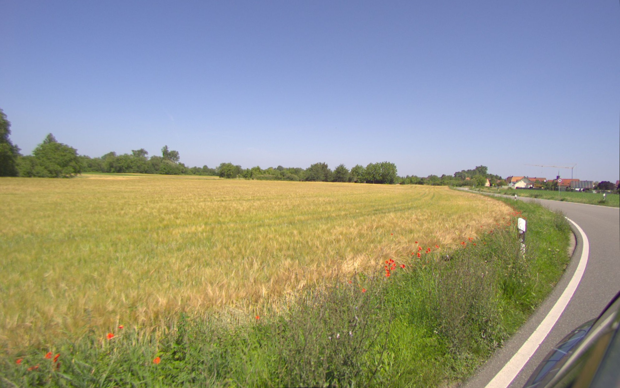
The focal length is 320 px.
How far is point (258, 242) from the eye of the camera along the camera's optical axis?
27.5 feet

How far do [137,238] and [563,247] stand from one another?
10.7 m

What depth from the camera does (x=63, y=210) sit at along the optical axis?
15099 mm

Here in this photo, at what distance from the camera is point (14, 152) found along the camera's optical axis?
236ft

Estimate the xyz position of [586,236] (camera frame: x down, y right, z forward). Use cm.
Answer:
(142, 902, 1032)

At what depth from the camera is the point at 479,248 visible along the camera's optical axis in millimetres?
8141

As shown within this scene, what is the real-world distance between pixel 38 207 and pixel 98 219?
252 inches

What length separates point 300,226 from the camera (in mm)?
11341

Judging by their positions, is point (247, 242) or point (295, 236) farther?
point (295, 236)

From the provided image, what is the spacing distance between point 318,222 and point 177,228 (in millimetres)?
5363

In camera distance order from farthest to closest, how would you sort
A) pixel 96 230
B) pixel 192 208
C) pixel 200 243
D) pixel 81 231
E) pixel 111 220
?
pixel 192 208 > pixel 111 220 > pixel 96 230 > pixel 81 231 > pixel 200 243

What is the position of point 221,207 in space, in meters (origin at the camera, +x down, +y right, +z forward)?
(0.84, -4.35, 16.50)

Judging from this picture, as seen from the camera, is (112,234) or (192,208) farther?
(192,208)

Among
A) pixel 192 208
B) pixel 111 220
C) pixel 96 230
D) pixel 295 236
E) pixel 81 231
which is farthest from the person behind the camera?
pixel 192 208

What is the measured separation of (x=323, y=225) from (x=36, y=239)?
8.65 metres

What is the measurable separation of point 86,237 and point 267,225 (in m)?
5.89

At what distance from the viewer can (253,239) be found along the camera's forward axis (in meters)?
9.07

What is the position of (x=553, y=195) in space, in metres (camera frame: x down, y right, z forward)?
(0.63, 33.20, 42.93)

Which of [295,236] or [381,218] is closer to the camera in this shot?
[295,236]

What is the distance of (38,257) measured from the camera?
21.6 feet

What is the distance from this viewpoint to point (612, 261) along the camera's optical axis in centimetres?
676

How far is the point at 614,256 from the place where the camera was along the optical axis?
721cm

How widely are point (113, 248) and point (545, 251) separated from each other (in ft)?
31.2
